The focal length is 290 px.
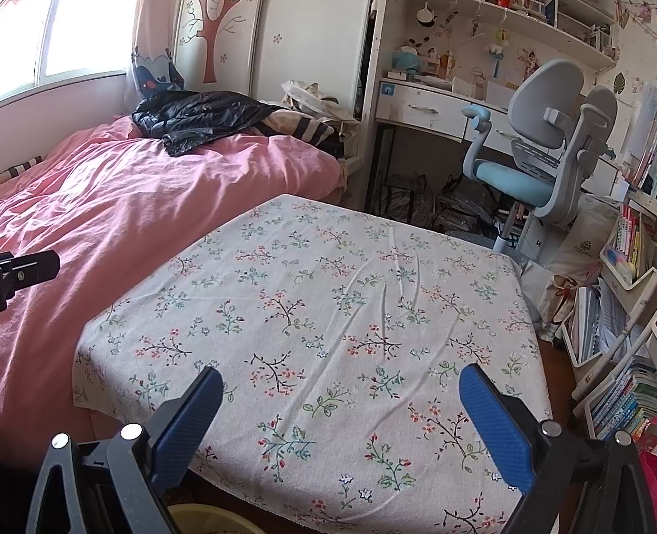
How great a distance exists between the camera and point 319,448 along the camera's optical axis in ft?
0.618

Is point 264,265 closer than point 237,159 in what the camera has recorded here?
Yes

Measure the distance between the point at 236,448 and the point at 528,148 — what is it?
0.968m

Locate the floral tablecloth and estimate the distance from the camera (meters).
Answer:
[341, 311], 0.332 meters

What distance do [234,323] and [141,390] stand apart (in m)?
0.122

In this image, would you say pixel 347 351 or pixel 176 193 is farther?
pixel 176 193

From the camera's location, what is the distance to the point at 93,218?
1.155ft

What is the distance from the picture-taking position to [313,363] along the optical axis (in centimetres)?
26.3

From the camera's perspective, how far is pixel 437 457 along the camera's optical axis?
0.599 feet

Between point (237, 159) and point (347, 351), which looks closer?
point (347, 351)

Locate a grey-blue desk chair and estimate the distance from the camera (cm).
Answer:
[540, 159], 67.0 cm

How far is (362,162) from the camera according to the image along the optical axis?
127.4 centimetres

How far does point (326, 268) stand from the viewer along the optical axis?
0.402m

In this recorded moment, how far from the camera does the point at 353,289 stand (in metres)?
0.371

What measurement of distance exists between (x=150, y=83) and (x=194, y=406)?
5.226ft

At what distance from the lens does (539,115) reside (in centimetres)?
59.3

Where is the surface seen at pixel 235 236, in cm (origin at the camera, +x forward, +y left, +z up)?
(44.9, 14.6, 4.9)

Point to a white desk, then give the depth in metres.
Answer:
[431,106], 1.106 metres

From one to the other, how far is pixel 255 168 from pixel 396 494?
650 millimetres

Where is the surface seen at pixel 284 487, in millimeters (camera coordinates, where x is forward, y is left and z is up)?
(161, 33, -153)
